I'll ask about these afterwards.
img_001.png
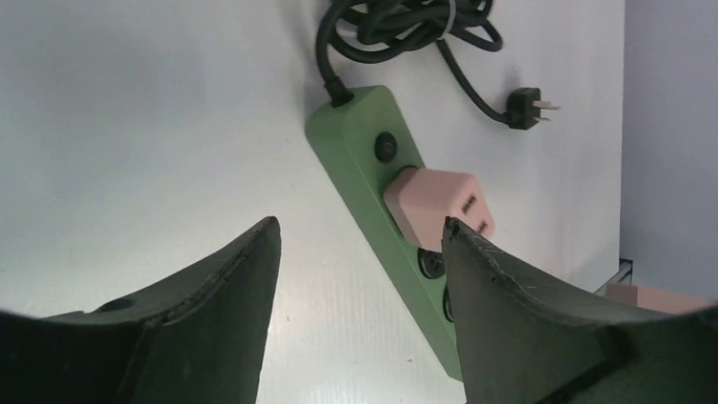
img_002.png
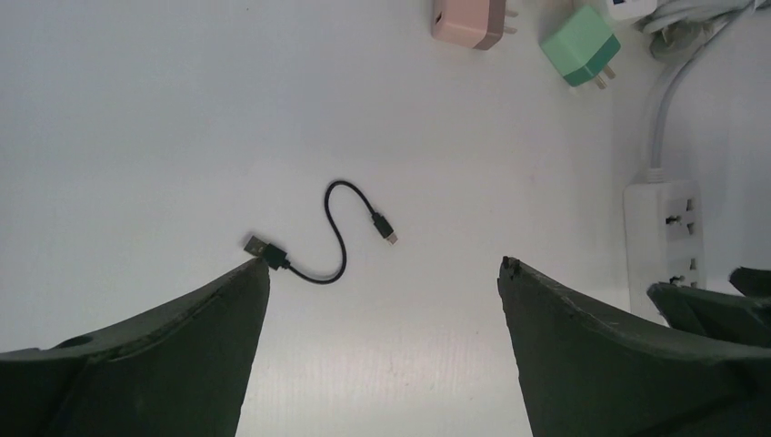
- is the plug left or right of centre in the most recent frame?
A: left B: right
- B: right
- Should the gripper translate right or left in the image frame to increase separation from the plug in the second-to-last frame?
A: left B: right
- A: left
